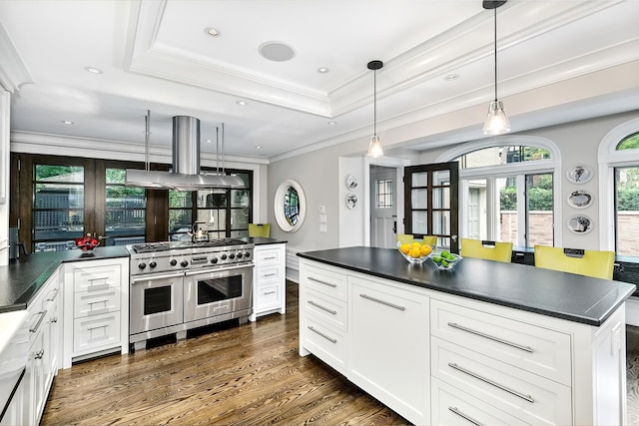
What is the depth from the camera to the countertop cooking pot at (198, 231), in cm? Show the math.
Opposite edges: (199, 221), (199, 242)
Real size parallel to the image plane ~ 25.2 cm
Size in pixels = 242 - 221 = 21 px
Focal length ~ 320 px
Depth = focal length * real size / size in pixels = 320 * 25.2 / 21 = 384.0 cm
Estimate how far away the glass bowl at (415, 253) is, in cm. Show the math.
Opposite edges: (398, 249), (432, 249)
Real size parallel to the image plane ~ 25.2 cm
Size in pixels = 432 - 398 = 34 px
Depth = focal length * real size / size in pixels = 320 * 25.2 / 34 = 237.2 cm
